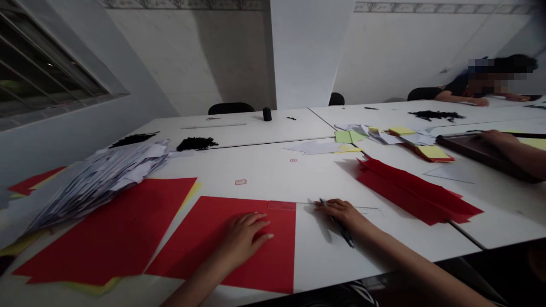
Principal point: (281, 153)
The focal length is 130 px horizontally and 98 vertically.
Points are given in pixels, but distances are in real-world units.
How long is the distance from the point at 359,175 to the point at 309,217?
0.263 m

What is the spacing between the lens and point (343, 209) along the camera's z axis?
325 millimetres

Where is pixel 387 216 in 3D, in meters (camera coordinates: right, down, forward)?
(0.281, 0.223, 0.357)

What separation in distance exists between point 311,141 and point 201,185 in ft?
1.717

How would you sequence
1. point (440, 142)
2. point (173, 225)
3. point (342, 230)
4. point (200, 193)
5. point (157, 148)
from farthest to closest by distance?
point (440, 142)
point (157, 148)
point (200, 193)
point (173, 225)
point (342, 230)

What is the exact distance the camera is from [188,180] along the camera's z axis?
18.62 inches

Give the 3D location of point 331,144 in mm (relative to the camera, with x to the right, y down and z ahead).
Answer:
(244, -60, 663)

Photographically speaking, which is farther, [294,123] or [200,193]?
[294,123]

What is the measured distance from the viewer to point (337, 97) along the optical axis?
1572 mm

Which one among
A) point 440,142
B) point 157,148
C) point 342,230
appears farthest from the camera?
point 440,142

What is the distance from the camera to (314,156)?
0.586 m

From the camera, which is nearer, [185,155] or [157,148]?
[157,148]

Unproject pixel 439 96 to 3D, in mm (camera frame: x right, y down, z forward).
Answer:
(1523, -722, 1292)

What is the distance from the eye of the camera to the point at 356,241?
0.282 m

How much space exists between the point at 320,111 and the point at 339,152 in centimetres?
62.5

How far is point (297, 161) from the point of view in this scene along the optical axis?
0.566 metres

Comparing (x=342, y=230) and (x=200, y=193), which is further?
(x=200, y=193)

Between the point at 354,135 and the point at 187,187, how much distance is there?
0.797 metres

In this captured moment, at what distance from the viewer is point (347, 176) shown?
0.476 meters

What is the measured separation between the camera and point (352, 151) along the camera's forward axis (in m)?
0.614

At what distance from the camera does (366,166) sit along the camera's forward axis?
492mm

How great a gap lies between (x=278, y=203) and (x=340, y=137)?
538 mm

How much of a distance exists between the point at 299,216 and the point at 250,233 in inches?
5.55
